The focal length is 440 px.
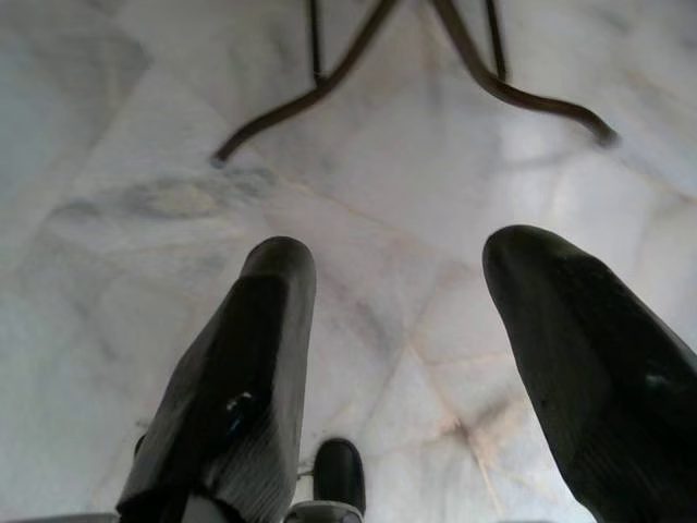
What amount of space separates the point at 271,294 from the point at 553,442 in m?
0.05

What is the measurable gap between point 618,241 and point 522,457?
342 mm

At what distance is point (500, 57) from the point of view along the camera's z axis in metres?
0.63

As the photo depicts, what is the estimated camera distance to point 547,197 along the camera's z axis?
678mm

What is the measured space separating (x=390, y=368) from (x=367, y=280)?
0.13m

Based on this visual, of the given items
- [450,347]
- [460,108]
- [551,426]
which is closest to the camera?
[551,426]

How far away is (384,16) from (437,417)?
20.06 inches

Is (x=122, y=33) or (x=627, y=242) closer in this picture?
(x=627, y=242)

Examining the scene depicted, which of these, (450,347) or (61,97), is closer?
(450,347)

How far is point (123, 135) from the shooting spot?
2.627ft

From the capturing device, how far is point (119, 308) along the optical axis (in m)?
0.68

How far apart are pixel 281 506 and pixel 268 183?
0.68 metres

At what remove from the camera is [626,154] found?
70.9 centimetres

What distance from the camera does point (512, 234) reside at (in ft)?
0.32

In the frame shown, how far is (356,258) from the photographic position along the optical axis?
2.197 feet

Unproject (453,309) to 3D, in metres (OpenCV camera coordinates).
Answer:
(0.153, 0.076, 0.641)

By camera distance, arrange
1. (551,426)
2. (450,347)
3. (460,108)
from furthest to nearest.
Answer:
(460,108)
(450,347)
(551,426)

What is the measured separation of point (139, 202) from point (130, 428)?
36.6 cm

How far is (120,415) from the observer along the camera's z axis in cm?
64.4

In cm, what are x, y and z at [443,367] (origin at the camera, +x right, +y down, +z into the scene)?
(13.5, 15.6, 62.4)

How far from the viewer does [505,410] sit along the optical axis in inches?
23.81

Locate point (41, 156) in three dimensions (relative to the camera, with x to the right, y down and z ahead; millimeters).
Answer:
(-572, -190, 812)

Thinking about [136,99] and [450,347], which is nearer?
[450,347]
